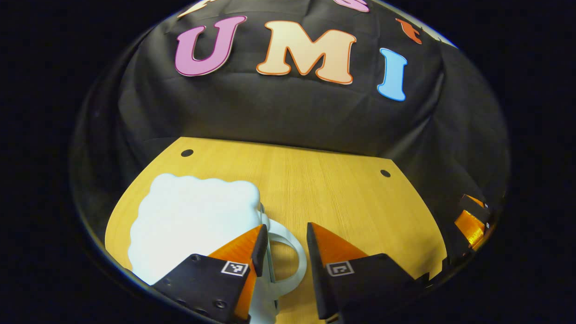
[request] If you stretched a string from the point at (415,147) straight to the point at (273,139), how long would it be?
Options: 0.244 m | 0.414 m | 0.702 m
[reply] 0.702 m
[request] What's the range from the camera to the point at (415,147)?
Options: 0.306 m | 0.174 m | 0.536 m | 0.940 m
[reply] 0.536 m
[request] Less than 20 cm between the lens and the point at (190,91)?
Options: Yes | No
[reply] No
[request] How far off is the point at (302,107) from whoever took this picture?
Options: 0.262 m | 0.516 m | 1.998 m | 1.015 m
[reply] 0.516 m
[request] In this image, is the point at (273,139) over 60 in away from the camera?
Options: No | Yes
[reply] No
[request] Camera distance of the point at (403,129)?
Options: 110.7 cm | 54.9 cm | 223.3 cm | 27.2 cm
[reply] 54.9 cm
